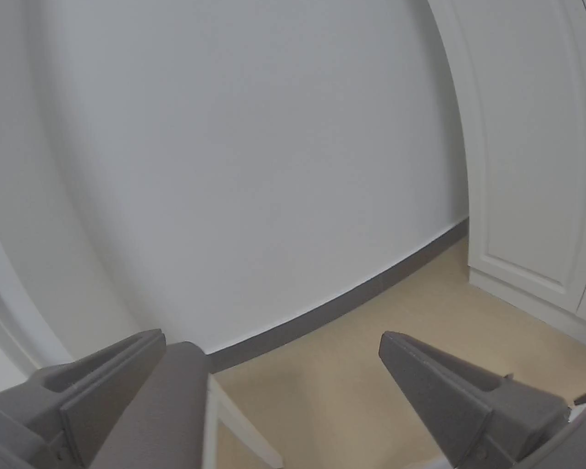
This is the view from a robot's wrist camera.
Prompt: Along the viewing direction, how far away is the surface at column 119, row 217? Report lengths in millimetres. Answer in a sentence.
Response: The distance from the camera to the surface at column 119, row 217 is 509 millimeters.

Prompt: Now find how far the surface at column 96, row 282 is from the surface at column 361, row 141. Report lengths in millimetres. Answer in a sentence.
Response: The real-world distance between the surface at column 361, row 141 and the surface at column 96, row 282 is approximately 839 millimeters.

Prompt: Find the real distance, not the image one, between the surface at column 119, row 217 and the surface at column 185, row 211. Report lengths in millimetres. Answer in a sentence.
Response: Between the surface at column 119, row 217 and the surface at column 185, row 211, the distance is 175 millimeters.

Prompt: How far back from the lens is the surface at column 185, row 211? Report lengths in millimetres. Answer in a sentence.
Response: The range from the camera to the surface at column 185, row 211 is 568 millimeters.

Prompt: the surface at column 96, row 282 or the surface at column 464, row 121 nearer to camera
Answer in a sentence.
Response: Comparing the surface at column 96, row 282 with the surface at column 464, row 121, the nearer to the camera is the surface at column 96, row 282.

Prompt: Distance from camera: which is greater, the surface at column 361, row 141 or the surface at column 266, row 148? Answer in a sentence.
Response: Seen from the camera, of the surface at column 361, row 141 and the surface at column 266, row 148 the further one is the surface at column 361, row 141.

